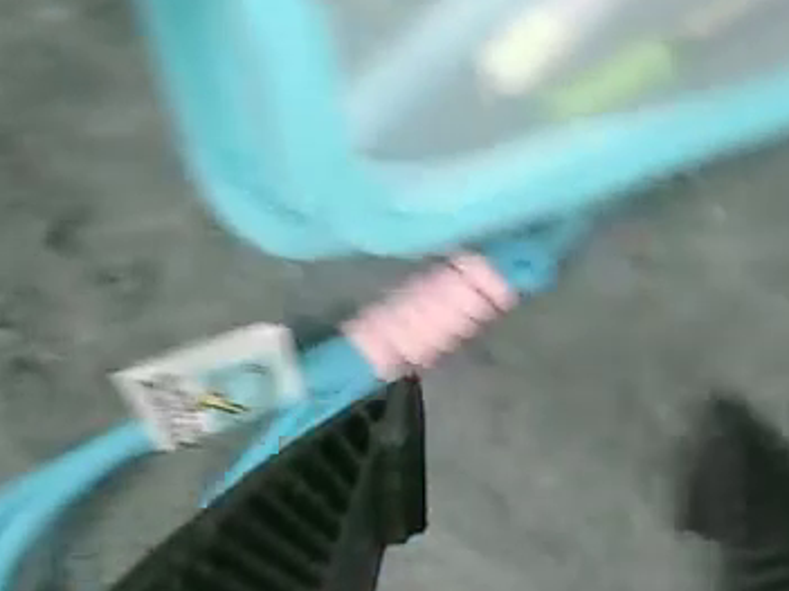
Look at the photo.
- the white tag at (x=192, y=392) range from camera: 20.8 cm
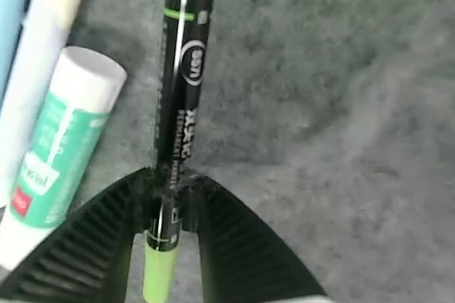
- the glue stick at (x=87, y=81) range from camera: 11.3 cm
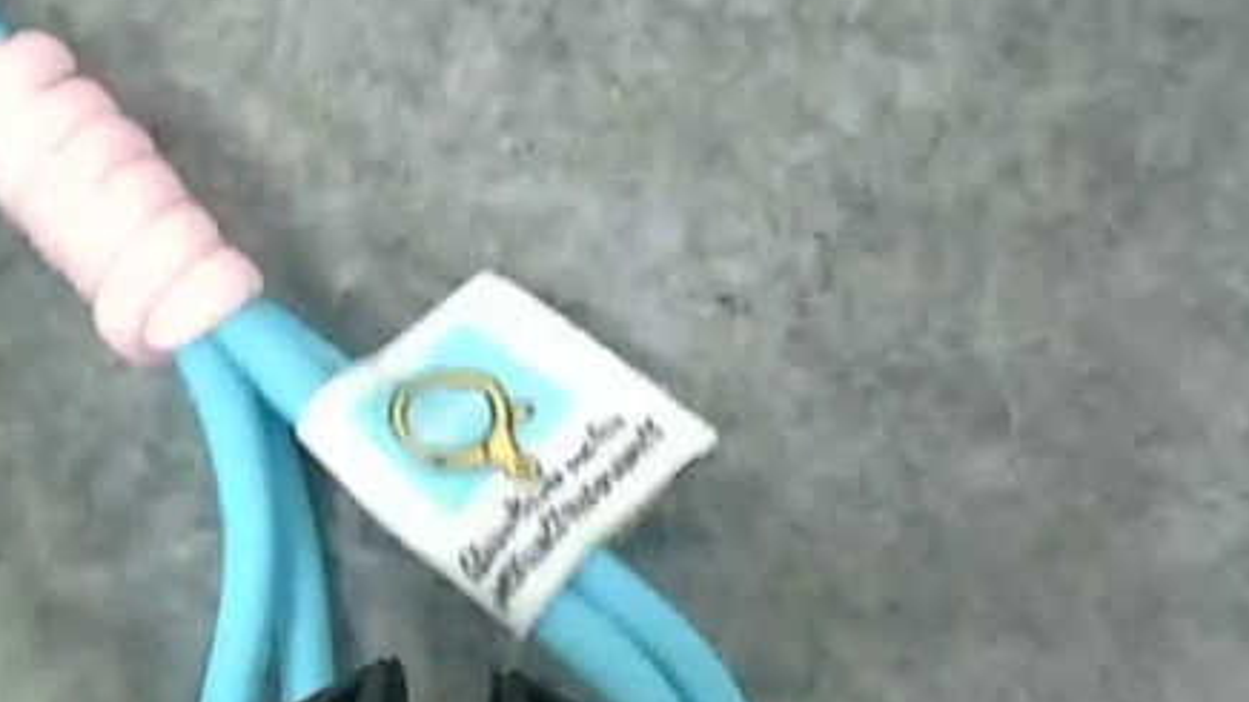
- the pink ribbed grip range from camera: 12.6 cm
